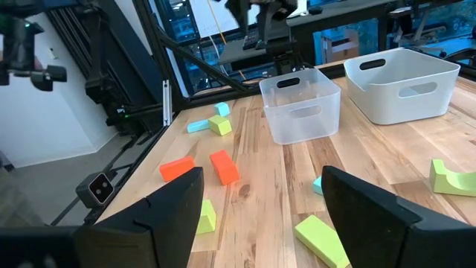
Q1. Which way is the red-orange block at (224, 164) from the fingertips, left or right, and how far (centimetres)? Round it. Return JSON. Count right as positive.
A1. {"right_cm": -4}

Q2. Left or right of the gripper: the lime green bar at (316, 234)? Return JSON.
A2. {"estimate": "right"}

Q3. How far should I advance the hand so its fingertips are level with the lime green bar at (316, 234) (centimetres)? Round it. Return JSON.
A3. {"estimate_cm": 11}

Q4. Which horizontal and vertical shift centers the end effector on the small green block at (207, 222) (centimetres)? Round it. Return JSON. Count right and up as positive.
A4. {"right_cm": -6, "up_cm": -16}

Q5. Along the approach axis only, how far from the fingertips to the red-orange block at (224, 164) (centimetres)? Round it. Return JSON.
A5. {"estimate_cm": 26}

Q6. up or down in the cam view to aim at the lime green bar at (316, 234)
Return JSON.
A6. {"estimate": "down"}

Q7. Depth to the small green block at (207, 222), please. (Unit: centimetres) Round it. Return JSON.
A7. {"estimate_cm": 31}

